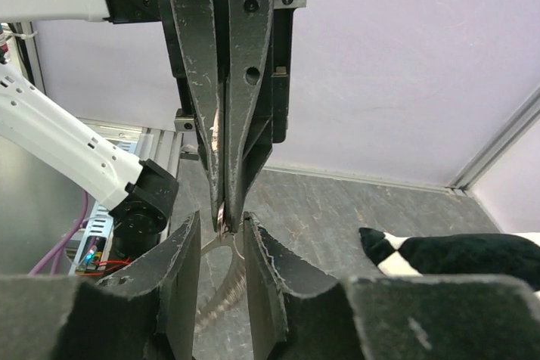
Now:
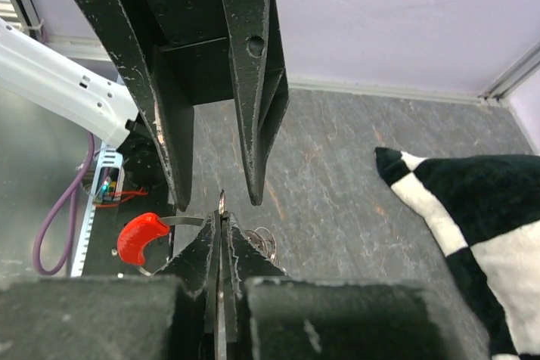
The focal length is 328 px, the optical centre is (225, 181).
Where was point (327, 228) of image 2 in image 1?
hidden
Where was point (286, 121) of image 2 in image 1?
[273, 200]
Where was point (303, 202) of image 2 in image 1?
hidden
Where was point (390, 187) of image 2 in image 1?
[377, 266]
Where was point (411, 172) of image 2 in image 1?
[396, 250]
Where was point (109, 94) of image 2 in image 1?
[113, 157]
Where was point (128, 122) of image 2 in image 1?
[129, 184]
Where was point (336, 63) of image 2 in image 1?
[316, 153]
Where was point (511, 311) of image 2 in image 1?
out of view
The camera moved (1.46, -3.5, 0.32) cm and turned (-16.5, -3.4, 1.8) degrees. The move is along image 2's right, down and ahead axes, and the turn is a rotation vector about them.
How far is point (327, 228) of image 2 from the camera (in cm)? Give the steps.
Same point in image 1: hidden, so can't triangulate
Estimated depth ≈ 51.3 cm
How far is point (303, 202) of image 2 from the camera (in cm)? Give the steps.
Same point in image 1: hidden, so can't triangulate
Estimated depth ≈ 53.1 cm
